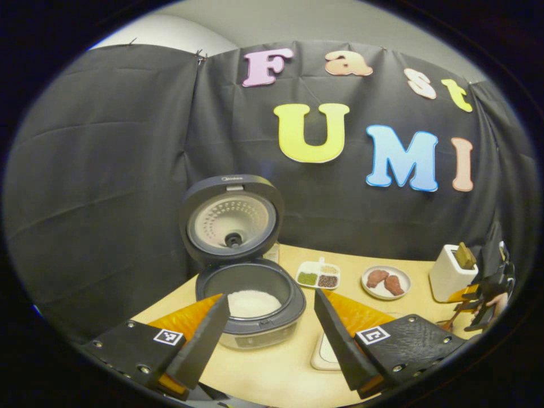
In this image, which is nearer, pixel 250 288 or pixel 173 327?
pixel 173 327

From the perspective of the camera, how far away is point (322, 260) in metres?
0.761

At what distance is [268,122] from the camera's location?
0.832 m

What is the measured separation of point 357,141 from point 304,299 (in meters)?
0.758

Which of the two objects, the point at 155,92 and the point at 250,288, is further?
the point at 155,92

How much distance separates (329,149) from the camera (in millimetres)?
771

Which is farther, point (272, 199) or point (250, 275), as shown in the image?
point (250, 275)

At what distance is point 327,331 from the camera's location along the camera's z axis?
0.090 metres

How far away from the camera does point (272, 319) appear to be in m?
0.288

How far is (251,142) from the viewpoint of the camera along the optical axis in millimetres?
881

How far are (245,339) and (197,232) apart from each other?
0.295m

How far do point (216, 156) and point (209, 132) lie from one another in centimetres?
17.2

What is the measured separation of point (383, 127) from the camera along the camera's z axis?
0.665 m

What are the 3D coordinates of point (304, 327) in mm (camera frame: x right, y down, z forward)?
(94, 403, 399)

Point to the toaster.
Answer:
(451, 273)

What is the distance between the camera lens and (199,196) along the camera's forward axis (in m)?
0.331

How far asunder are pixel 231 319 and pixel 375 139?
92.0cm

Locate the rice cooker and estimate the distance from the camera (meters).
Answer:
(251,303), 0.432 meters

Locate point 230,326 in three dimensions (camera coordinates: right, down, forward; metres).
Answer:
(-0.080, 0.268, 0.267)
